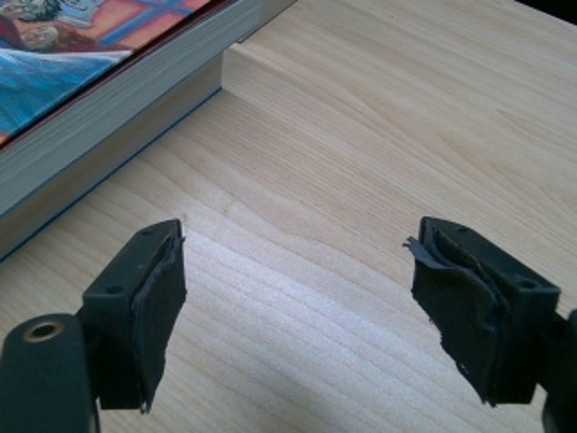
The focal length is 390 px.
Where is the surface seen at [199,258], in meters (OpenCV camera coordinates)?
(-0.035, 0.017, 0.154)

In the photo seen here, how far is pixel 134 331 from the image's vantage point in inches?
2.51

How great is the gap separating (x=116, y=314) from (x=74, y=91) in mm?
81

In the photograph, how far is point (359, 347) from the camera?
0.482 ft

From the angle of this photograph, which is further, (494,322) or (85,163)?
(85,163)

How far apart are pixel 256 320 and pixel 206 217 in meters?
0.049

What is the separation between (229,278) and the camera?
0.152 metres

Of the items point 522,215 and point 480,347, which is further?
point 522,215

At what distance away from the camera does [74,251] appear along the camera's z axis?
14.4 centimetres

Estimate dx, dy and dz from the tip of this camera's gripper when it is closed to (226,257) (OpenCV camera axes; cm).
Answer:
(-2.8, 1.0, 4.4)

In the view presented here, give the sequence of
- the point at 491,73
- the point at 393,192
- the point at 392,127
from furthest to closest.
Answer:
the point at 491,73 → the point at 392,127 → the point at 393,192

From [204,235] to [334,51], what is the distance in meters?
0.167

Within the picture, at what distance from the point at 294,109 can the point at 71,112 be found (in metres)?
0.129

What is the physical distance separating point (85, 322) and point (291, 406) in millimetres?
87

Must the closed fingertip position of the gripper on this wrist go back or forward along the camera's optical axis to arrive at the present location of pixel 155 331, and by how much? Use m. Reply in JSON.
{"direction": "back", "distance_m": 0.039}

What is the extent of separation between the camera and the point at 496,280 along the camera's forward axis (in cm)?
7.3

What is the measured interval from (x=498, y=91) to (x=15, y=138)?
0.283 metres

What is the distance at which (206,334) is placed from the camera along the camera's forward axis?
0.450 ft

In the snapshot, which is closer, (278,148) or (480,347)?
(480,347)

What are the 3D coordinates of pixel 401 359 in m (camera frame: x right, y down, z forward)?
(0.042, 0.053, 0.148)

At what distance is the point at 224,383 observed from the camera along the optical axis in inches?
5.09

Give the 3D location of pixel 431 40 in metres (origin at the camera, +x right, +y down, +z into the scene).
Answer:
(0.106, -0.130, 0.295)

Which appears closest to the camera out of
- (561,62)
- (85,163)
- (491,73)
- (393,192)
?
(85,163)

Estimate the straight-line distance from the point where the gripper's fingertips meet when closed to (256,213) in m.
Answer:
0.062

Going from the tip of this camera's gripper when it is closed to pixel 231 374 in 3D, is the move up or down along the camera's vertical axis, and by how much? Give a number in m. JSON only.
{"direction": "down", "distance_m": 0.047}

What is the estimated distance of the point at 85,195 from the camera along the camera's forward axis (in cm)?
15.9

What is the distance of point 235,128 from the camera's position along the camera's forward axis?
0.200 metres
